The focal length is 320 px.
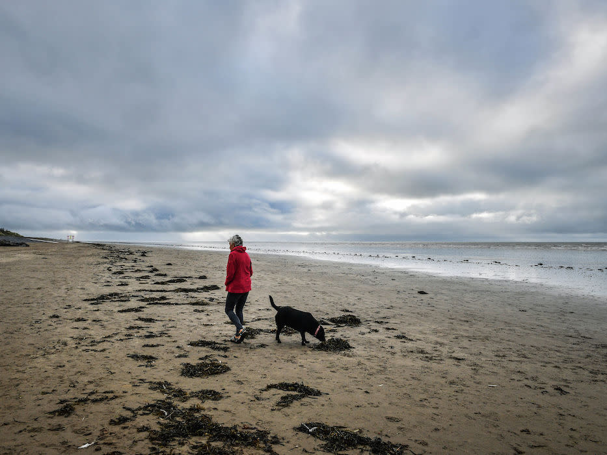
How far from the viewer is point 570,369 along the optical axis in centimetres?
714

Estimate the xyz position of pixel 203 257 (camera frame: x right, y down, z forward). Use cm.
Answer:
(-1281, 385, 3983)

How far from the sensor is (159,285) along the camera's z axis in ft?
52.1

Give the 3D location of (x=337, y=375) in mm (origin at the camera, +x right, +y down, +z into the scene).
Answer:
(667, 2904, 6177)

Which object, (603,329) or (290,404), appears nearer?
(290,404)

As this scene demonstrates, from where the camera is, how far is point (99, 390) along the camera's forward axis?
16.0 feet

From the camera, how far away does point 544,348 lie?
28.3 feet

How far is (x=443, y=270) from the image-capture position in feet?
98.9

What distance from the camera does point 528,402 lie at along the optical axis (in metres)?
5.53

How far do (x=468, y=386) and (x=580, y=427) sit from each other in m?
1.56

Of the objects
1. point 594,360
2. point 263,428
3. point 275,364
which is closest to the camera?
point 263,428

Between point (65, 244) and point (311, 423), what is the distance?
2811 inches

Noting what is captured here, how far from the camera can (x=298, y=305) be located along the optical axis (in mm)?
12891

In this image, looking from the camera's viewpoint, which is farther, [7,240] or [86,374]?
[7,240]

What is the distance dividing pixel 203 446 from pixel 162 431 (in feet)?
2.05

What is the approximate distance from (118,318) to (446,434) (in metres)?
8.98

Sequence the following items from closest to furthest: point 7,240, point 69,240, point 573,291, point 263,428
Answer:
point 263,428 < point 573,291 < point 7,240 < point 69,240

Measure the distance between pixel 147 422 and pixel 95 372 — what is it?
86.3 inches

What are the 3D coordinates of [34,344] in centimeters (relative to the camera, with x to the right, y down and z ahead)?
(-588, 257, 670)

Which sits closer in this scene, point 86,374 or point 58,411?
point 58,411

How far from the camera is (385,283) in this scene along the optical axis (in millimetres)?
20845

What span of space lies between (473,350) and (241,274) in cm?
626

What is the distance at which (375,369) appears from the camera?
21.5ft
